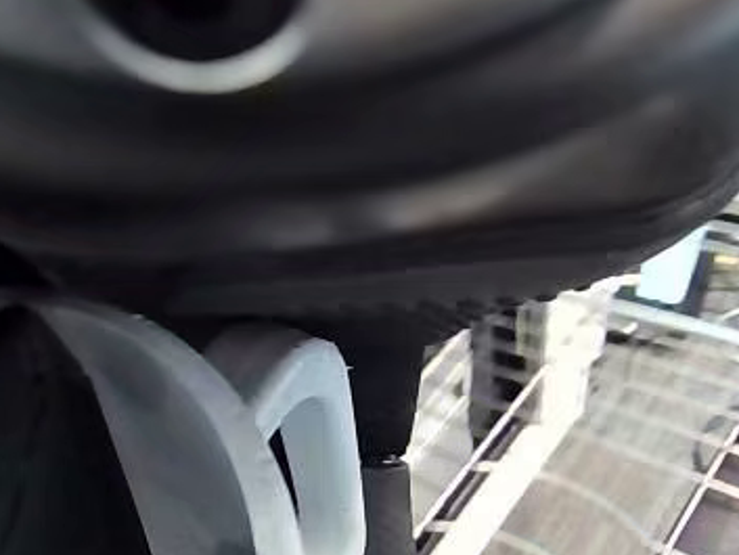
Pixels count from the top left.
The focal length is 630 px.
Query: Estimate how far from the lens pixel x=99, y=543 is. (Unit: cm) Round it.
Result: 6
Query: Where along the depth axis is pixel x=440, y=325, counting from the camera in cm? Round it.
Result: 11
Query: camera to pixel x=151, y=262 distance pls
(Unit: cm) Round it.
Result: 7
Query: Estimate the camera's range to pixel x=99, y=545. (Unit: cm) Round it.
Result: 6
Query: what is distance of pixel x=130, y=378 to the camera
(Unit: cm) Round it.
Result: 7
Query: Q: distance between pixel x=704, y=95 and pixel x=229, y=551 in cm? Round it.
Result: 7
Query: So how far away from us is pixel x=229, y=551 in this picture in cm? Round it.
Result: 7
Query: Please tell me the depth of pixel x=704, y=95 as seen from the camera. (Unit: cm) Round it.
Result: 6
